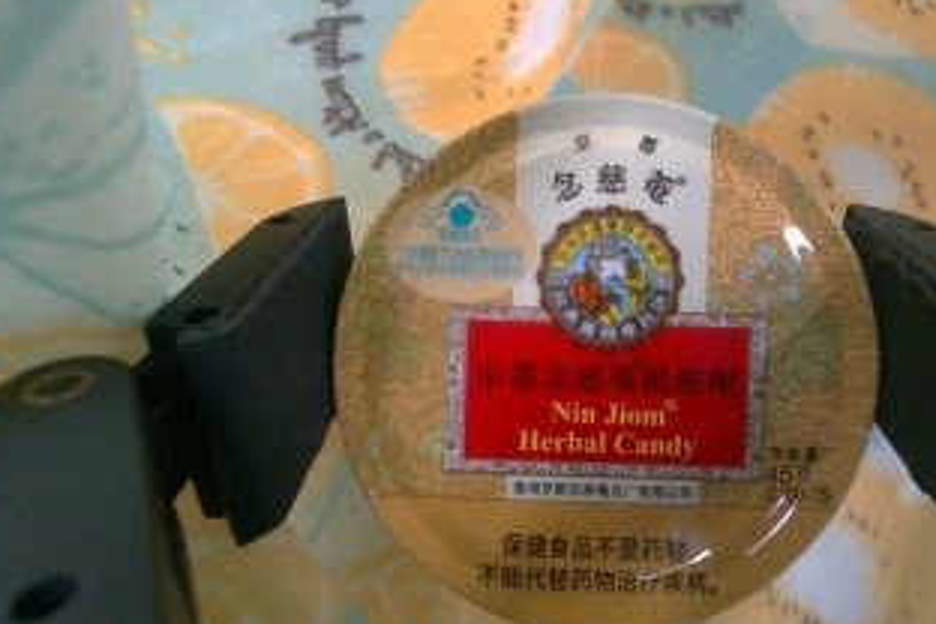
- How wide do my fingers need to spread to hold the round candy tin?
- I'd say 6.4 cm.
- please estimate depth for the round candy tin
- 7.6 cm or so.
